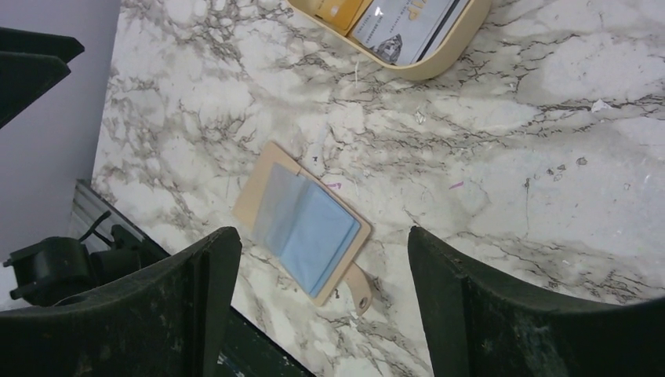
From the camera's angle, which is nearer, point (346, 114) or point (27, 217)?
point (346, 114)

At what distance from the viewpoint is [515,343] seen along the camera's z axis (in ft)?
0.197

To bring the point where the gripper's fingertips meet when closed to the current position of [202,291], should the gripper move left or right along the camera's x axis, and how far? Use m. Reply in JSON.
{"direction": "left", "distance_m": 0.037}

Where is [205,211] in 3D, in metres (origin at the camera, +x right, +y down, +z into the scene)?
(-0.172, 0.028, 0.454)

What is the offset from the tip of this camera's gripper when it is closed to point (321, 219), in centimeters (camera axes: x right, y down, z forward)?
(-0.7, 1.0, 19.4)

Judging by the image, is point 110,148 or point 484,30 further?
point 110,148

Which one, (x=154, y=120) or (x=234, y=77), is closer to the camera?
(x=234, y=77)

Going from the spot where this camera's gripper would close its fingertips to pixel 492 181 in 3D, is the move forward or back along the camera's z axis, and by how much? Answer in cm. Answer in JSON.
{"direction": "forward", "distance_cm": 10.9}

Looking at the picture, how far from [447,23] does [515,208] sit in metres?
0.152

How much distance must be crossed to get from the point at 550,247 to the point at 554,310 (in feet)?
0.716

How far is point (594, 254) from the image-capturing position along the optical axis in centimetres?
22.2

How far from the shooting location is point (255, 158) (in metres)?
0.402

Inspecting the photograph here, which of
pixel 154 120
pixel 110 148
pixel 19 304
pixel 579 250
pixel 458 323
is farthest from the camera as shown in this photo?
pixel 110 148

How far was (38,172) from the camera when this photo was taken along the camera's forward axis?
2.104 ft

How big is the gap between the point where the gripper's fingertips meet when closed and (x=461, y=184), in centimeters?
16.3

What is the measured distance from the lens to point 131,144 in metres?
0.570

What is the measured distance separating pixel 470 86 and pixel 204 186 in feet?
1.142

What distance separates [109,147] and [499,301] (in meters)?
0.715

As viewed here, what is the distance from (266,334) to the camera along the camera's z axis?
1.278 ft

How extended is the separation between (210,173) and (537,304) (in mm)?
437

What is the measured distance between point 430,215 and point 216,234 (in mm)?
199

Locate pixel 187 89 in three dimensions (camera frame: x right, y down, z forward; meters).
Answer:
(-0.209, -0.143, 0.481)

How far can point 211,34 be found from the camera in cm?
45.1

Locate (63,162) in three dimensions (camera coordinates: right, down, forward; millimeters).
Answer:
(-537, -56, 665)

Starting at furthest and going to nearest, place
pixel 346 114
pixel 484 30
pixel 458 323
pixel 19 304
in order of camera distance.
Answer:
pixel 19 304 > pixel 346 114 > pixel 484 30 > pixel 458 323

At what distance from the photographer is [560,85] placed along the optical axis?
9.21 inches

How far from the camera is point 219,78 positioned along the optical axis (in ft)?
1.445
